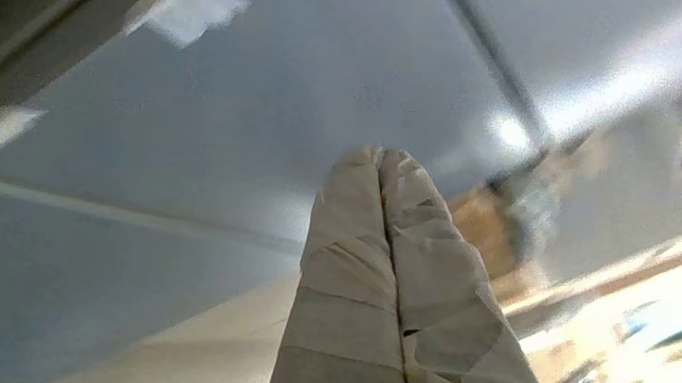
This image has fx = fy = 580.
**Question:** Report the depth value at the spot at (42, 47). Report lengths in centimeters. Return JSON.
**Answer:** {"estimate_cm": 36.4}

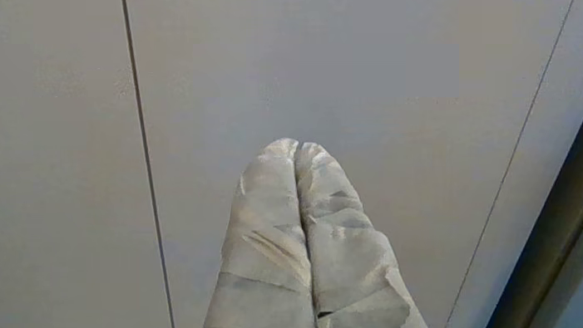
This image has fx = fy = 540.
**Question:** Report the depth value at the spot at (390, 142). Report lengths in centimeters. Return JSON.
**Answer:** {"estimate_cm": 77.6}

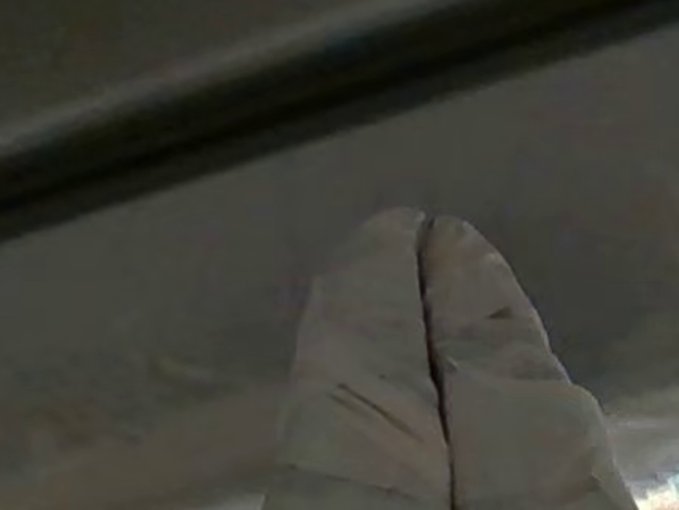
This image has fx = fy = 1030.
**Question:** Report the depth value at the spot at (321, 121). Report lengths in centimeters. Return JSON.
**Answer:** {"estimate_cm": 14.4}

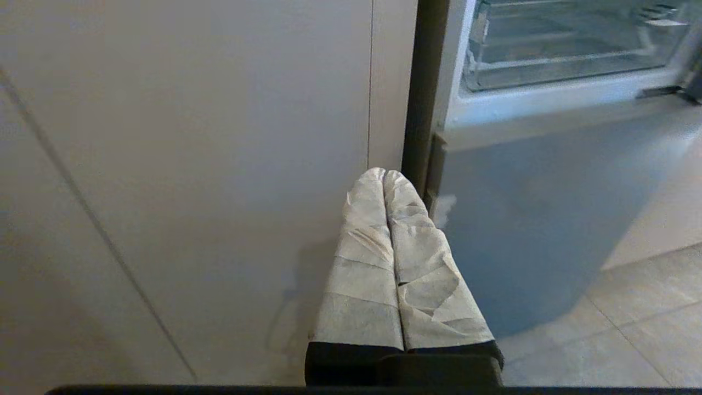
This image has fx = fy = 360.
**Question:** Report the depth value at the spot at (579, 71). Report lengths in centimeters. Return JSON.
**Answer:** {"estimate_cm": 60.6}

